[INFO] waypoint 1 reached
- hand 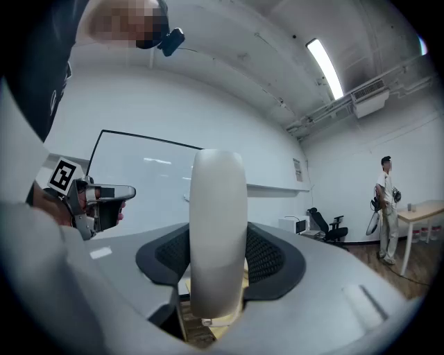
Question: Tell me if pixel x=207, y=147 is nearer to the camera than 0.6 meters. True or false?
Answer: False

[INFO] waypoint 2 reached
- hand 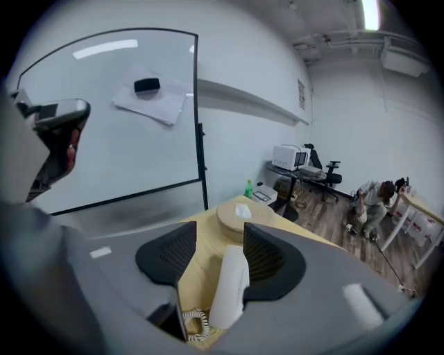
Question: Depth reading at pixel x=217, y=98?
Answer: 0.831 meters

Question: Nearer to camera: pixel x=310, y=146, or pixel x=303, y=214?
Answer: Pixel x=303, y=214

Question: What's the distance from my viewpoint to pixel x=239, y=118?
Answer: 1.021 meters

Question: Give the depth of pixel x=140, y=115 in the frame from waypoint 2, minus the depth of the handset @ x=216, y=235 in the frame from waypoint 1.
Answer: 0.283 meters

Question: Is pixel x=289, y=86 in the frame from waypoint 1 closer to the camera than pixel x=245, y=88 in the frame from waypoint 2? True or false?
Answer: False

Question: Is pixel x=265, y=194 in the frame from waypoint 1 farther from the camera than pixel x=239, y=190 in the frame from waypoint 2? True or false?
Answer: True

